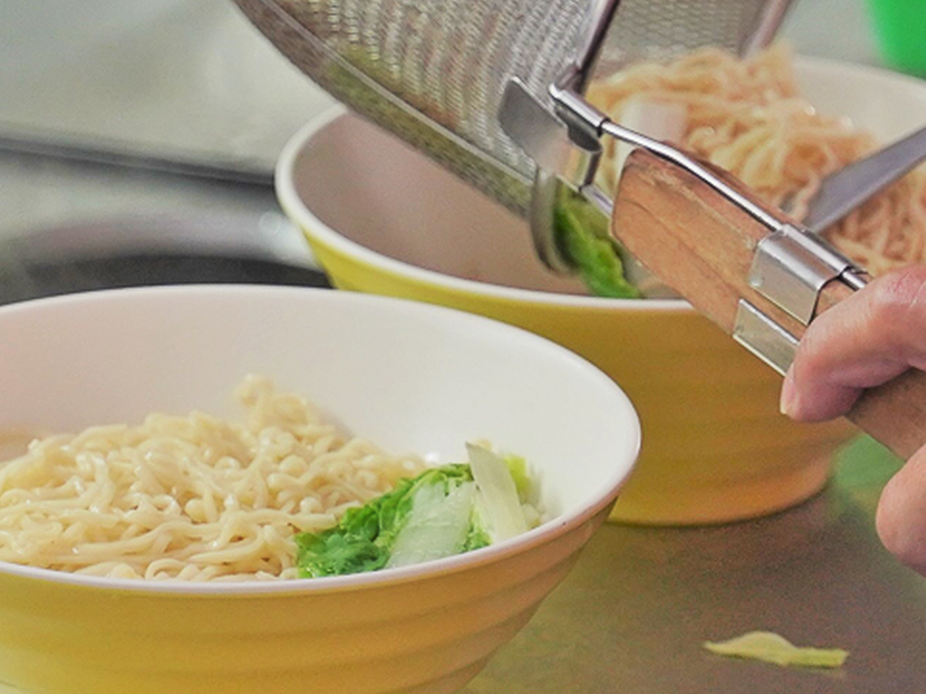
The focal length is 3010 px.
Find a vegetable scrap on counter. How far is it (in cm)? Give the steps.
Location: (779, 652)
Endpoints: (706, 643), (846, 660)
Apparent size = sqrt((846 - 706)^2 + (660 - 643)^2) = 141 px
Real size: about 3.3 cm
Distance from the camera = focal length * real size / apparent size = 3010 * 3.3 / 141 = 70.4 cm
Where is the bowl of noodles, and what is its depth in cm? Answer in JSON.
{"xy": [211, 522], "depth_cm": 65.9}
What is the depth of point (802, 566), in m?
0.754
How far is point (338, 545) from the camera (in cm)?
65.5
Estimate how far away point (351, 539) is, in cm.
65.8
